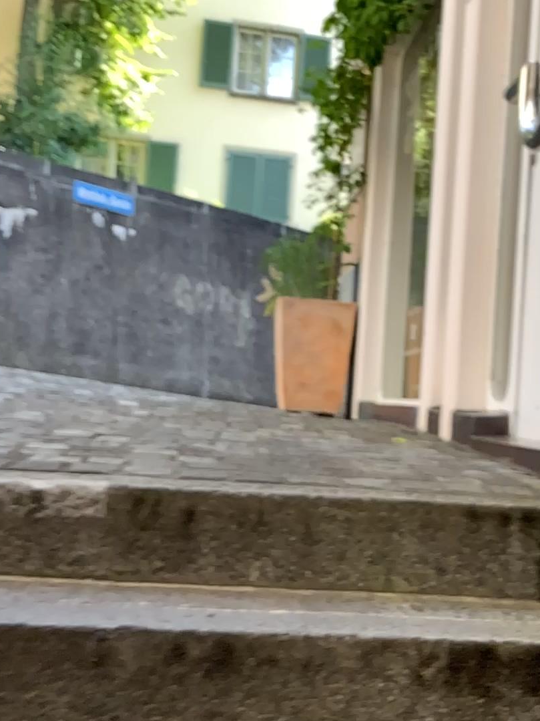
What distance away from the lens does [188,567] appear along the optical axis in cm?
185

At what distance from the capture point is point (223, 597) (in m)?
1.68

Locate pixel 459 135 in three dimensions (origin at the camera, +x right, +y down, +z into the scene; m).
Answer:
(0.70, -0.83, 3.92)

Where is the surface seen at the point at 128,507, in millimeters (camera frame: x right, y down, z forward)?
(-239, 249, 1863)

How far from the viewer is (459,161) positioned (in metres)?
3.90

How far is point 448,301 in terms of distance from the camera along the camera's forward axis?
3.76m

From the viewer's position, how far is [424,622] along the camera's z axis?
1613 millimetres

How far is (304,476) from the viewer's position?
212cm

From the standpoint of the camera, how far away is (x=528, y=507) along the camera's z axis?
6.14ft

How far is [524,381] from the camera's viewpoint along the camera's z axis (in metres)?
3.01

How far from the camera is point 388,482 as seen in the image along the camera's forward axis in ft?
6.76
